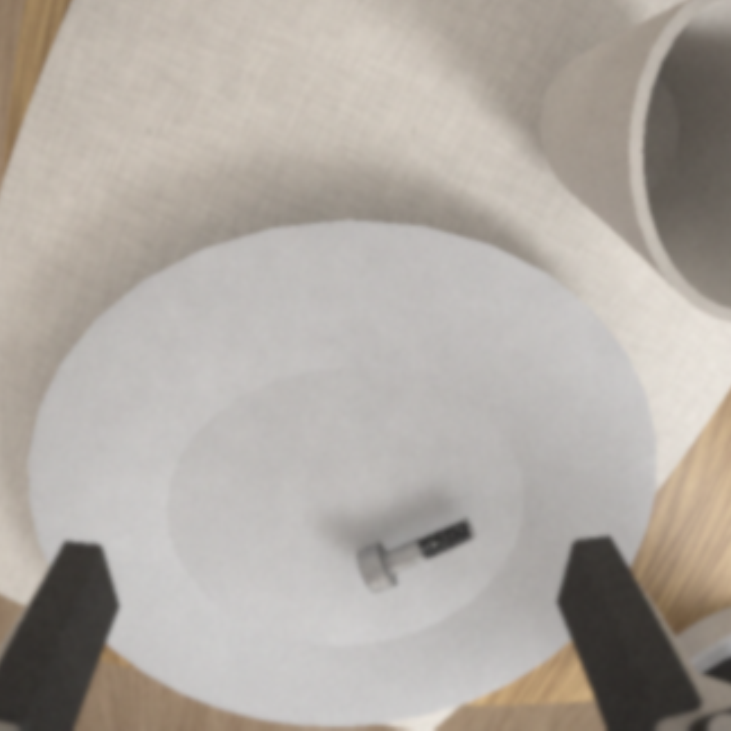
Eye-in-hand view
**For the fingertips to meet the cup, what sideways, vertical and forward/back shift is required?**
Right by 120 millimetres, up by 65 millimetres, forward by 99 millimetres.

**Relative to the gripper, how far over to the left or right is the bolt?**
Right by 29 millimetres.

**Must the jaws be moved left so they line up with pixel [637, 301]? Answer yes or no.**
No.

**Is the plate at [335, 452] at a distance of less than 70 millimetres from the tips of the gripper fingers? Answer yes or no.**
No.

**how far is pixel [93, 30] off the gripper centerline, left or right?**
Left by 76 millimetres.

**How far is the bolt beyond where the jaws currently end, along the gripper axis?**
~109 millimetres.

